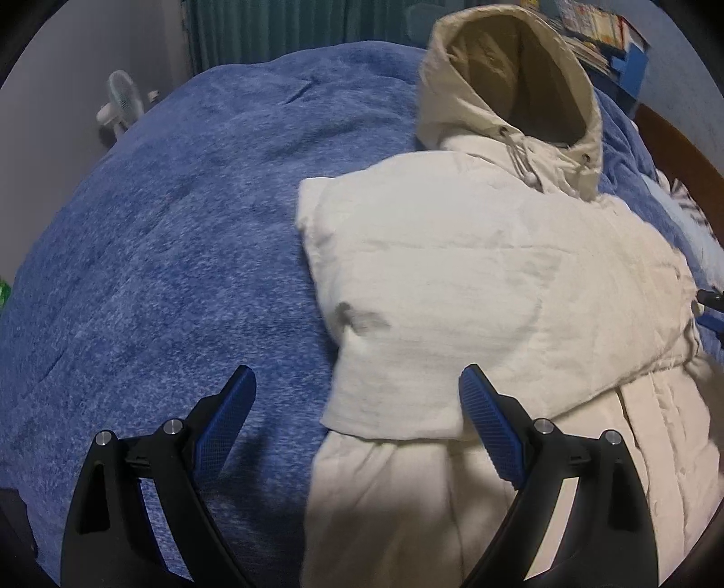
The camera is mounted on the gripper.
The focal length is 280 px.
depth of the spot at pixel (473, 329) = 11.7 cm
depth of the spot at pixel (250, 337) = 17.2 cm
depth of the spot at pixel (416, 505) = 9.3 cm
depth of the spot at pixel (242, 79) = 46.3 cm
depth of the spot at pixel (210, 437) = 6.7 cm
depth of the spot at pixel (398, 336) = 11.9 cm
